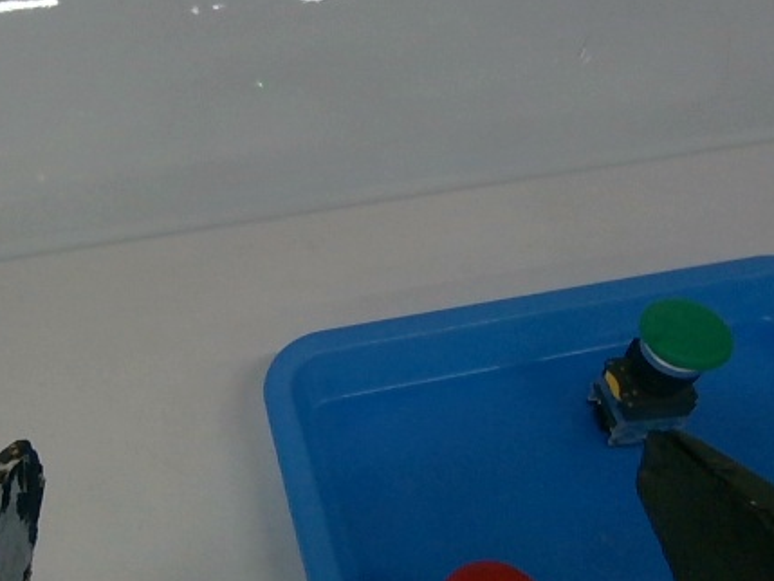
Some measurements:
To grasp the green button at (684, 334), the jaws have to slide right.
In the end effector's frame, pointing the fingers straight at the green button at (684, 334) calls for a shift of 6.4 in right and 4.0 in down.
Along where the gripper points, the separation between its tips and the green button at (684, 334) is 7.4 in.
